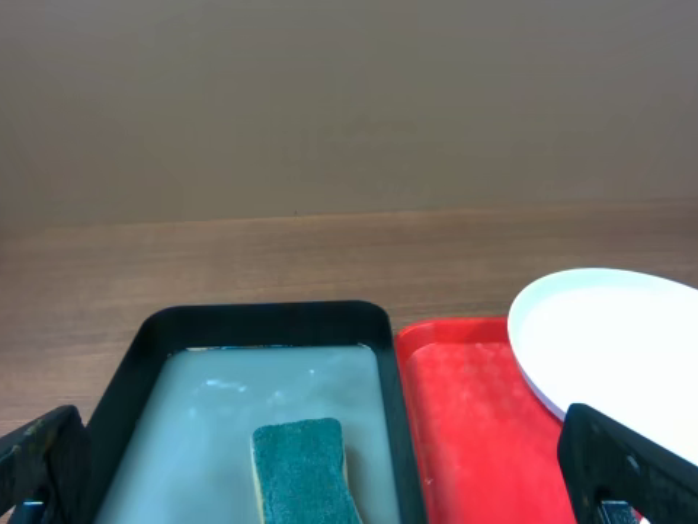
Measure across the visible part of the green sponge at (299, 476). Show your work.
Real span: about 4.9 cm
Endpoints: (255, 483), (345, 469)
Span in pixels = sqrt((345 - 255)^2 + (483 - 469)^2) = 91 px
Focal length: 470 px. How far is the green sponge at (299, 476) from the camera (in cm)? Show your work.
Depth = focal length * real span / span in pixels = 470 * 4.9 / 91 = 25.3 cm
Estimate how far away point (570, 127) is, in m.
0.583
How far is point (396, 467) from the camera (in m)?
0.277
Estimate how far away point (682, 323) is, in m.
0.358
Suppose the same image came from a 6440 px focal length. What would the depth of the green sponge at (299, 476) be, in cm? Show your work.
Depth = focal length * real span / span in pixels = 6440 * 4.9 / 91 = 346.8 cm
